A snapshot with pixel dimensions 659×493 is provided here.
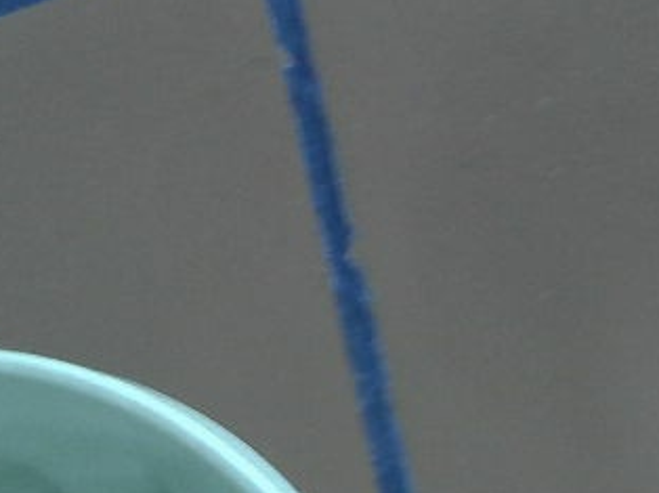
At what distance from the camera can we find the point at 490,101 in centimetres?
26.5

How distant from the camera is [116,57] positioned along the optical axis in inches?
11.43

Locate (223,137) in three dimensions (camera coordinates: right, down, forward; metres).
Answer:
(-0.031, -0.032, 0.283)

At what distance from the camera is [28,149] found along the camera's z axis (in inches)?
11.73

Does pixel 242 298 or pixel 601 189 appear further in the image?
pixel 242 298

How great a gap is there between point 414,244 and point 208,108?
7.3 centimetres

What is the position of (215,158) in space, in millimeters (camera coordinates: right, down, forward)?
(-33, -26, 284)

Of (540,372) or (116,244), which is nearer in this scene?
(540,372)

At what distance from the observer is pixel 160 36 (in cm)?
28.7

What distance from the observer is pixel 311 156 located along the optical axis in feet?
0.909

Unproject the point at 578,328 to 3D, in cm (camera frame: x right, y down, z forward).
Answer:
(6.7, 2.2, 26.1)

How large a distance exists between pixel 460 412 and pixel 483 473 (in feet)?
0.058

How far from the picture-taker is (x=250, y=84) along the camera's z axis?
0.281 m

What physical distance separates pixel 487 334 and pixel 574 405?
1.16 inches

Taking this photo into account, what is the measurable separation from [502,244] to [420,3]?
70 mm

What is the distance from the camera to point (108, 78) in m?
0.291

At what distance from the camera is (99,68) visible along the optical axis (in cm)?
29.2

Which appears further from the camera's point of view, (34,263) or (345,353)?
(34,263)

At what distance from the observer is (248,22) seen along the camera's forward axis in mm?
281

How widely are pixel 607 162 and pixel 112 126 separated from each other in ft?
0.471

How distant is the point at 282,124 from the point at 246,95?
1.4cm
